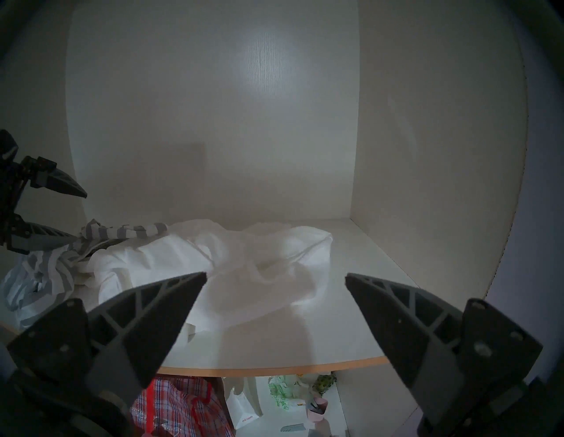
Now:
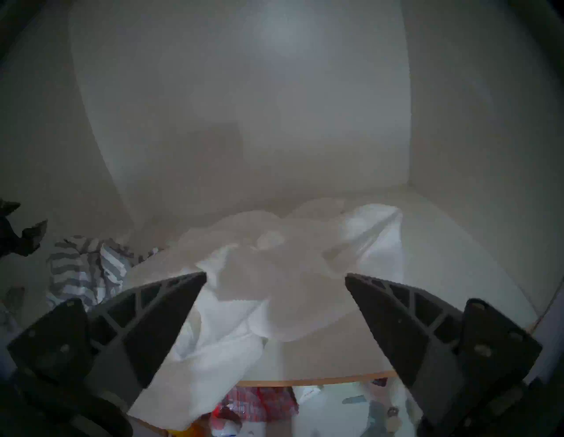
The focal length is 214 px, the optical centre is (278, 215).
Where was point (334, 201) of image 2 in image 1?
[282, 225]
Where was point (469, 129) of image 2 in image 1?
[397, 171]
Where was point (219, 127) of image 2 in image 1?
[185, 144]
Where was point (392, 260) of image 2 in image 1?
[319, 275]
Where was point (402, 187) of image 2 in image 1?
[344, 219]
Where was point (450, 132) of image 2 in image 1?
[383, 173]
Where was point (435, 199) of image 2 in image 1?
[369, 231]
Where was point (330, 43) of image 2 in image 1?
[293, 88]
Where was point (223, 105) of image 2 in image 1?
[193, 126]
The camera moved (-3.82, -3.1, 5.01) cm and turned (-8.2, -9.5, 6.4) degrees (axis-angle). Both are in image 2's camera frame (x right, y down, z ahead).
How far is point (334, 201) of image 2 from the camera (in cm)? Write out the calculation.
Match in image 1: (282, 225)
Lens distortion: small
With the camera's turn undone = (282, 225) rotated by (8.2, 9.5, -6.4) degrees = (317, 192)
Disparity in x = 317 - 334 = -17 px
Pixels from centre = 317 - 278 = 39 px
Depth = (focal length · move right - pixels from centre · move ahead) / disparity = (214 · (-3.82) - 39 · 5.01) / (-17) = (-817.48 - 195.39) / (-17) = -1012.87 / (-17) = 59.6 cm
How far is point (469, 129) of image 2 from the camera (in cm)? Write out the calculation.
Match in image 1: (397, 171)
Lens distortion: too large to triangulate
Depth by eye ≈ 33.2 cm
